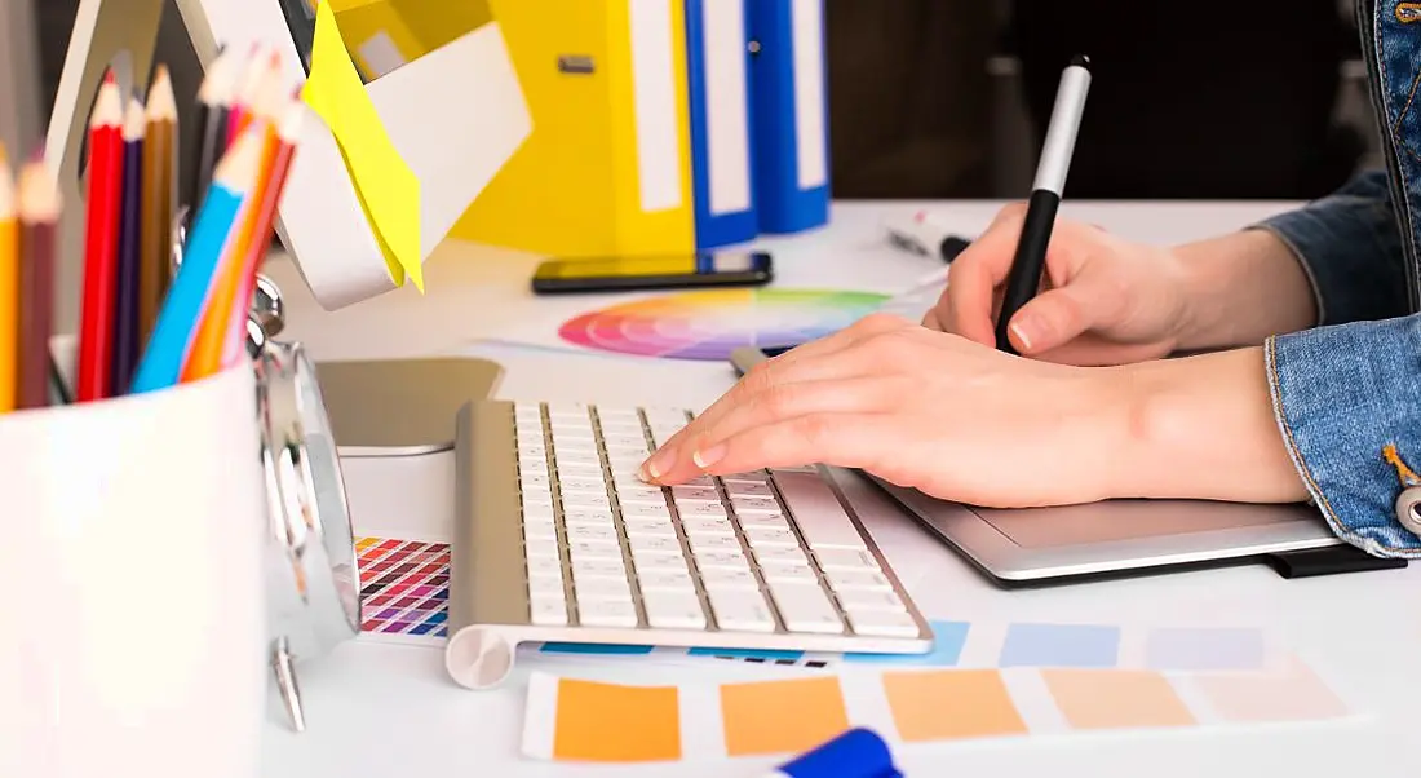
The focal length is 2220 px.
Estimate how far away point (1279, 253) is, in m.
1.008
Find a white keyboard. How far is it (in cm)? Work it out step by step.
Pixel: (672, 543)
Edges: (472, 489), (920, 617)
Apparent span = √((920 − 472)² + (617 − 489)²) = 466 px
Real span ≈ 14.1 cm
Distance from the camera = focal length × real span / apparent span = 2220 × 14.1 / 466 = 67.2 cm
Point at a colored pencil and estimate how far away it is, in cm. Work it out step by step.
Pixel: (100, 243)
Edges: (88, 399), (111, 75)
Apparent span = √((111 − 88)² + (399 − 75)²) = 325 px
Real span ≈ 7.4 cm
Distance from the camera = focal length × real span / apparent span = 2220 × 7.4 / 325 = 50.5 cm
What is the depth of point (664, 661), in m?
0.628
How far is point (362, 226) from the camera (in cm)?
73.2
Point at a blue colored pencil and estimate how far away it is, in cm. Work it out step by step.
Pixel: (200, 266)
Edges: (144, 392), (255, 132)
Apparent span = √((255 − 144)² + (392 − 132)²) = 283 px
Real span ≈ 6.2 cm
Distance from the camera = focal length × real span / apparent span = 2220 × 6.2 / 283 = 48.6 cm
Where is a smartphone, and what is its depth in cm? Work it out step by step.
Pixel: (653, 272)
Edges: (534, 278), (771, 266)
Apparent span = √((771 − 534)² + (278 − 266)²) = 237 px
Real span ≈ 12.8 cm
Distance from the camera = focal length × real span / apparent span = 2220 × 12.8 / 237 = 119.9 cm
